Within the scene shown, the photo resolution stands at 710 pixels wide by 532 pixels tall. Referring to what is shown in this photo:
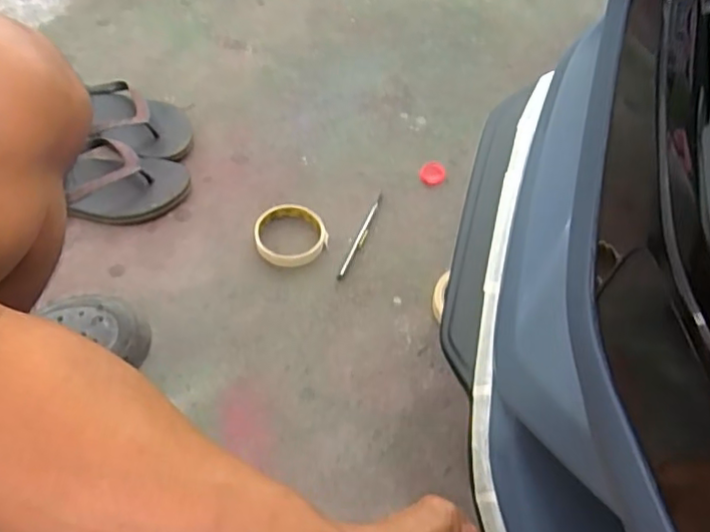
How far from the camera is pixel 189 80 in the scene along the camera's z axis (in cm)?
92.3

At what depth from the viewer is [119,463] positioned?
29.2 cm

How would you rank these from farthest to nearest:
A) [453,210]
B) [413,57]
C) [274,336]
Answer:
[413,57] → [453,210] → [274,336]

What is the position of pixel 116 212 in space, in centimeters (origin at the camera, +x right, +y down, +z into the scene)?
(-29.5, -6.7, 76.6)

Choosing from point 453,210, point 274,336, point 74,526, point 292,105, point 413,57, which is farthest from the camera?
point 413,57

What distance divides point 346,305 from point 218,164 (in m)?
0.275

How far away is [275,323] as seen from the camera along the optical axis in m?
0.689

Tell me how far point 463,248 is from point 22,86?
14.22 inches

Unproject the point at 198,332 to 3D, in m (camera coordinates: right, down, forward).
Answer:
(-0.172, 0.072, 0.683)

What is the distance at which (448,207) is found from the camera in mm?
806

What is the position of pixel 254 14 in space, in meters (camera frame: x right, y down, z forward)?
(-0.167, -0.419, 1.009)

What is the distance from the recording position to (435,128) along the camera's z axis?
880 millimetres

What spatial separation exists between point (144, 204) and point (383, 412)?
1.274 feet

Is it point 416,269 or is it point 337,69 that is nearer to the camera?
point 416,269

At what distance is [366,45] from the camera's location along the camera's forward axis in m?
0.992

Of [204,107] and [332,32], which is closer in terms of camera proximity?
[204,107]

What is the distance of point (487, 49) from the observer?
3.222 feet

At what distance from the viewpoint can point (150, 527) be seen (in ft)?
0.953

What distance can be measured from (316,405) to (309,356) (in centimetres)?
5.3

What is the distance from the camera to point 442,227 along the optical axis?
30.82 inches

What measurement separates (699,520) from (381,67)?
2.546ft

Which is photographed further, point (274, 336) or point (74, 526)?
point (274, 336)

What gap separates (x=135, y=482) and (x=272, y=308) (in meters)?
0.414
